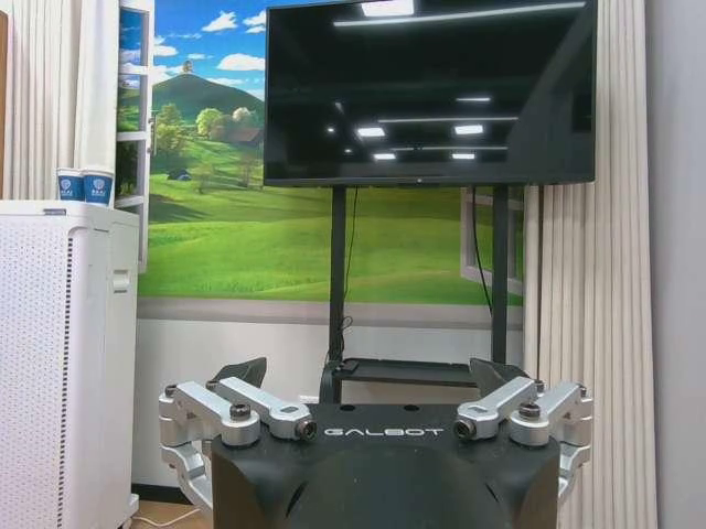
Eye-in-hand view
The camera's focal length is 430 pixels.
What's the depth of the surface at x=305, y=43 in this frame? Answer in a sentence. The z-distance from the camera to the surface at x=305, y=43 is 1315 millimetres.
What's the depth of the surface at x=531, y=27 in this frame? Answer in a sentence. The z-distance from the camera to the surface at x=531, y=27 is 1217 millimetres.
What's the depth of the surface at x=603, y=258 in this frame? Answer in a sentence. The z-distance from the camera to the surface at x=603, y=258 is 1294 millimetres.
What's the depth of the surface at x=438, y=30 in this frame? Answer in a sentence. The z-distance from the camera to the surface at x=438, y=30 is 1257 millimetres.
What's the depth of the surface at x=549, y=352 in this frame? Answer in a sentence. The z-distance from the camera to the surface at x=549, y=352 is 1308 millimetres.
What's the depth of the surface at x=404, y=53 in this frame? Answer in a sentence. The z-distance from the camera to the surface at x=404, y=53 is 1271 millimetres.
